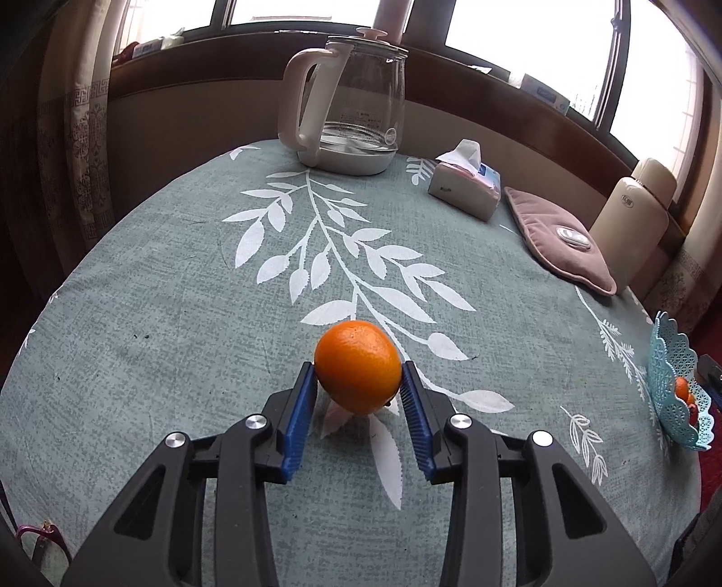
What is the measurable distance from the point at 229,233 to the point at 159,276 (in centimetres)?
6.4

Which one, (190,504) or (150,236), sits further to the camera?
(150,236)

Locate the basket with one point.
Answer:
[673,361]

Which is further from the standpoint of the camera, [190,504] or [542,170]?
[542,170]

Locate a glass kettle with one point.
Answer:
(352, 104)

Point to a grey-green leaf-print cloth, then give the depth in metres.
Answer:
(181,294), 0.145 metres

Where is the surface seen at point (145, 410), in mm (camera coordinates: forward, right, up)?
(94, -100, -53)

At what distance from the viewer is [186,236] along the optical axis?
177 millimetres

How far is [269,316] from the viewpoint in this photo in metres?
0.155

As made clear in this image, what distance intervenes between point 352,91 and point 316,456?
0.368 metres

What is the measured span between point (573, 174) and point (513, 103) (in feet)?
0.730

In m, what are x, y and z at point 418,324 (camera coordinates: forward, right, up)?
(0.176, 0.039, -0.017)

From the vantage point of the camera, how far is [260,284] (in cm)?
16.8

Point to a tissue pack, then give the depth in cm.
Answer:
(467,183), 30.7 cm

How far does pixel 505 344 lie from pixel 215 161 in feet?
1.150

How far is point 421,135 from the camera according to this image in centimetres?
47.1

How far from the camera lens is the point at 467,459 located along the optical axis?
0.061 m

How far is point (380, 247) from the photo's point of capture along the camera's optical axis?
0.730 feet

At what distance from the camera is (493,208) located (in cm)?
30.9

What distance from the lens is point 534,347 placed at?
18.6 centimetres
